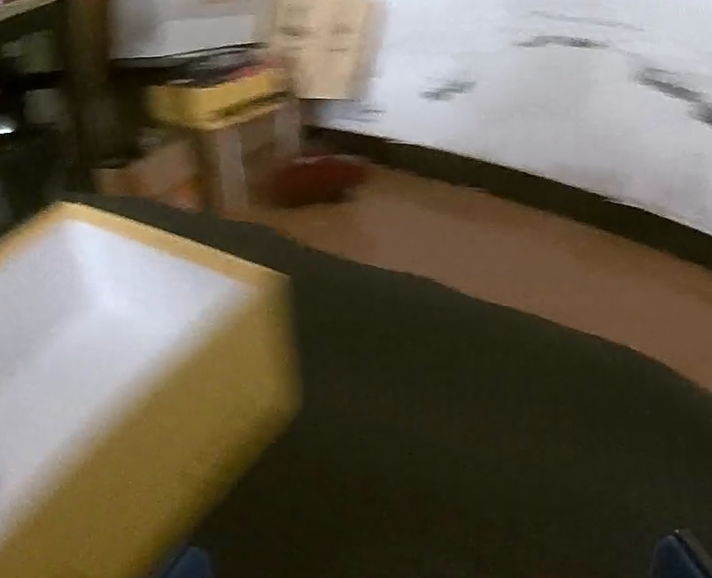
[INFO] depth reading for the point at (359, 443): 34.7 cm
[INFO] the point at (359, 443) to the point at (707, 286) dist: 133.7 cm
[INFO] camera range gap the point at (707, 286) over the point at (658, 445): 94.2 cm
